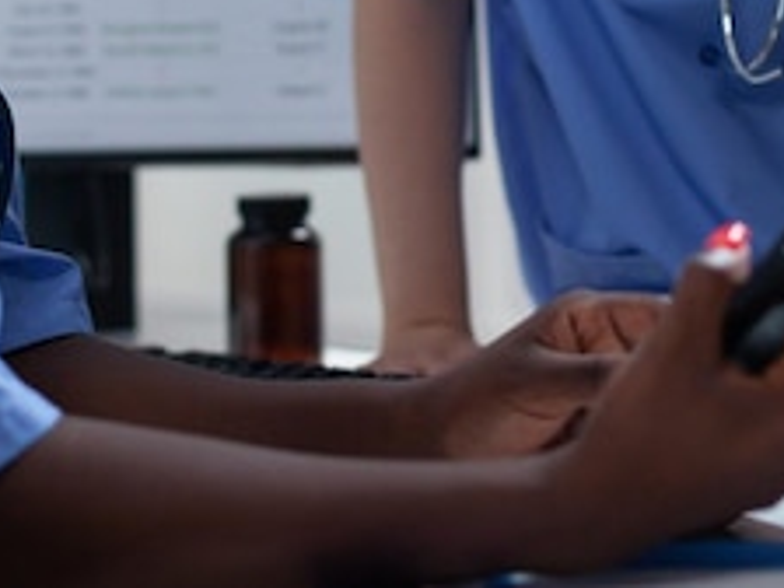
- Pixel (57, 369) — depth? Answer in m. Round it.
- 2.31 meters
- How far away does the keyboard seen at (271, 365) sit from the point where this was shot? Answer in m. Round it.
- 2.51 meters
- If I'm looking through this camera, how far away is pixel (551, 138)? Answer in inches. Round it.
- 110 inches
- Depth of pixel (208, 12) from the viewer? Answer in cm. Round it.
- 339 centimeters
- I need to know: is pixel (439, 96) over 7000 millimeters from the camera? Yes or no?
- no
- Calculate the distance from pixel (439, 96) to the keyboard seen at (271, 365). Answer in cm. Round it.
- 36 centimeters
